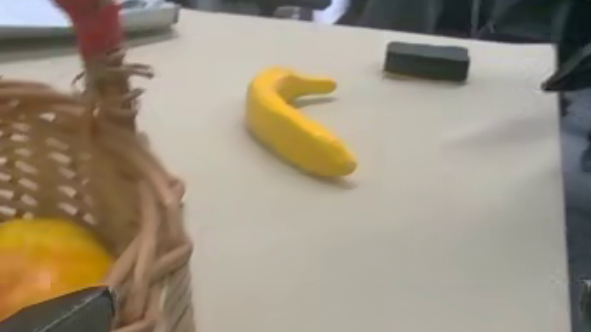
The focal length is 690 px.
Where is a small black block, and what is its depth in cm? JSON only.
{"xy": [426, 59], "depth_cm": 58.0}
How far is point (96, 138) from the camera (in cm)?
22.0
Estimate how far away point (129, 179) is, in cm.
21.9
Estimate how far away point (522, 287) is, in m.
0.342
